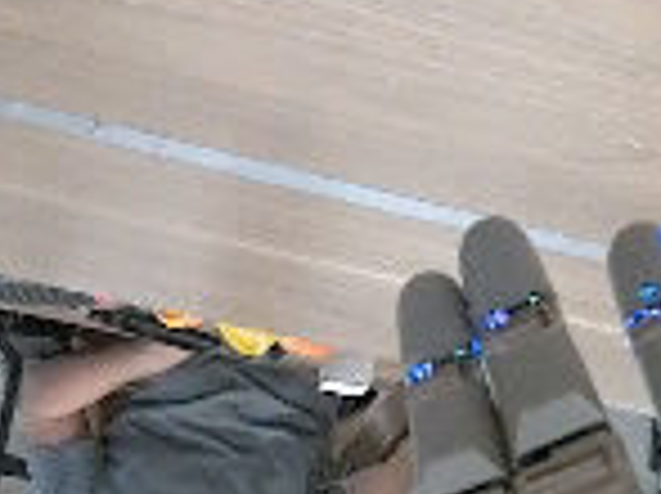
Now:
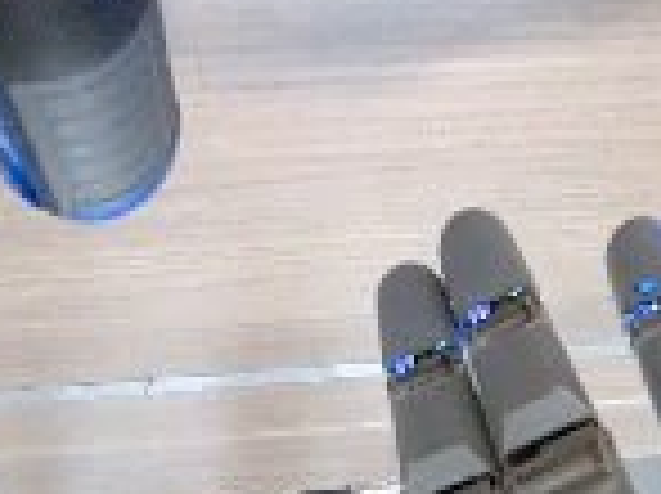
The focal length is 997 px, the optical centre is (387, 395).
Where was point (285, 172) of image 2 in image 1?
out of view
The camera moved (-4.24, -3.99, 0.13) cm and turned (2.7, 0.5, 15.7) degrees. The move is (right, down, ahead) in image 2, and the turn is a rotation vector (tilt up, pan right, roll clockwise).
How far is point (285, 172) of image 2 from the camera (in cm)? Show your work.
Same point in image 1: out of view, so can't triangulate
Estimated depth ≈ 24.7 cm
